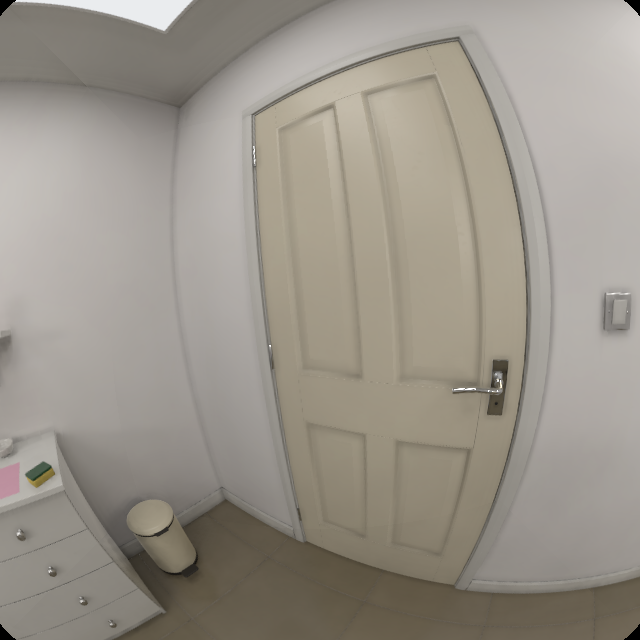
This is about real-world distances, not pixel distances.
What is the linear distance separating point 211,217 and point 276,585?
66.46 inches

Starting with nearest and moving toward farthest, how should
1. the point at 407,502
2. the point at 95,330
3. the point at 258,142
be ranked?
the point at 407,502
the point at 258,142
the point at 95,330

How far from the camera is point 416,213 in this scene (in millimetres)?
593

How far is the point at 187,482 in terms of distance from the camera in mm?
1205

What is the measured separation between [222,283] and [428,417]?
0.883 metres

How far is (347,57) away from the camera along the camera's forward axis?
556 mm

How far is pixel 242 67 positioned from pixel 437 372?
4.856 ft

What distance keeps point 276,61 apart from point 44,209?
1.151 m

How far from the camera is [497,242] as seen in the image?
0.496 metres

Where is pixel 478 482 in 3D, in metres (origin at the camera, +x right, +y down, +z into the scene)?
(0.464, 0.476, 0.581)

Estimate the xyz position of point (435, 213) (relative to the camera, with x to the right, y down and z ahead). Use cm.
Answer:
(27.9, -25.8, 56.7)

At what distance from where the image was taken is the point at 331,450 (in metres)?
0.858

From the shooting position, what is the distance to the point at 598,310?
37.0cm

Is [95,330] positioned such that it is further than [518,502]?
Yes

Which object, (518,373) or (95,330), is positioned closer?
(518,373)

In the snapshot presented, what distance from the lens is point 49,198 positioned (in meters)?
0.624

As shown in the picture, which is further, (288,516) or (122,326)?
(288,516)

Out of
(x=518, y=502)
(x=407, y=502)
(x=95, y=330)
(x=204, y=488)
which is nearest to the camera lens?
(x=518, y=502)

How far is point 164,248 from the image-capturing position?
46.21 inches

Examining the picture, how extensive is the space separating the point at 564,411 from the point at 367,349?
1.896ft

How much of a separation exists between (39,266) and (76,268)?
0.606 feet

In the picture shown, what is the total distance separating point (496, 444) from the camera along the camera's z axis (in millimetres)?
549

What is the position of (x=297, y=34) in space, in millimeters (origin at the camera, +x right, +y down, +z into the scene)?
(-92, -1165, 631)
